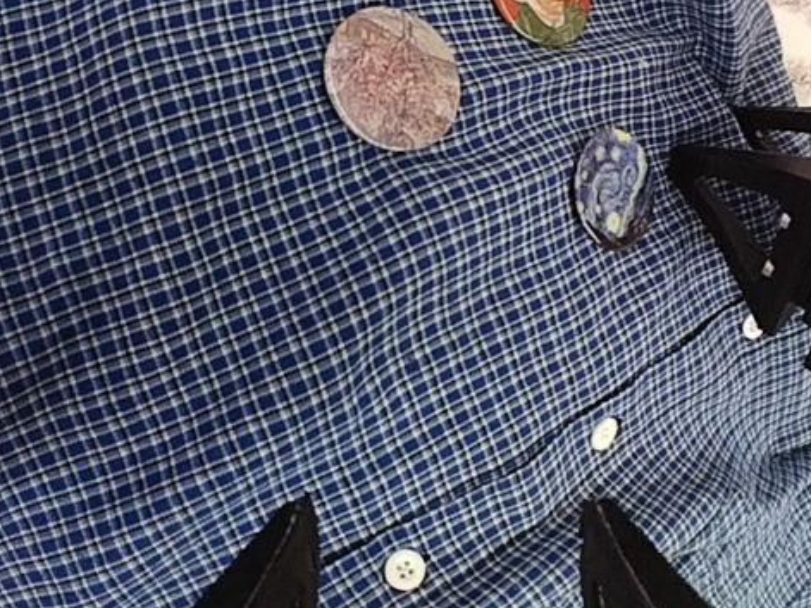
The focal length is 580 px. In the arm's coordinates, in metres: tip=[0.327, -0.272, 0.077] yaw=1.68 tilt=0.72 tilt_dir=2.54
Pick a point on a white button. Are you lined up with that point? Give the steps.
White button: pixel (403, 564)
Spot straight below the gripper: (333, 443)
Gap right in the picture ≈ 0.020 m
Gap up in the picture ≈ -0.041 m
Picture right, in the arm's axes = (cos(yaw), sin(yaw)) = (cos(1.68), sin(1.68)) = (-0.109, 0.994)
Picture up, in the arm's axes = (-sin(yaw), cos(yaw)) = (-0.994, -0.109)
Move = gap right · picture right + gap up · picture up = 0.020 · (-0.109, 0.994) + (-0.041) · (-0.994, -0.109) = (0.039, 0.024) m
New position = tip + move = (0.327, -0.272) + (0.039, 0.024) = (0.366, -0.248) m
Distance to move = √(0.039² + 0.024²) = 0.046 m
Lined up (within 0.02 m)? 0.046 ≥ 0.02, so no
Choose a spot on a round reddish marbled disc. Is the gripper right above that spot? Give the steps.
Round reddish marbled disc: pixel (391, 73)
Spot straight below the gripper: (333, 443)
Gap right in the picture ≈ 0.016 m
Gap up in the picture ≈ 0.103 m
Picture right, in the arm's axes = (cos(yaw), sin(yaw)) = (cos(1.68), sin(1.68)) = (-0.109, 0.994)
Picture up, in the arm's axes = (-sin(yaw), cos(yaw)) = (-0.994, -0.109)
Move = gap right · picture right + gap up · picture up = 0.016 · (-0.109, 0.994) + 0.103 · (-0.994, -0.109) = (-0.104, 0.005) m
New position = tip + move = (0.327, -0.272) + (-0.104, 0.005) = (0.223, -0.267) m
Distance to move = √((-0.104)² + 0.005²) = 0.104 m
Lined up (within 0.02 m)? 0.104 ≥ 0.02, so no
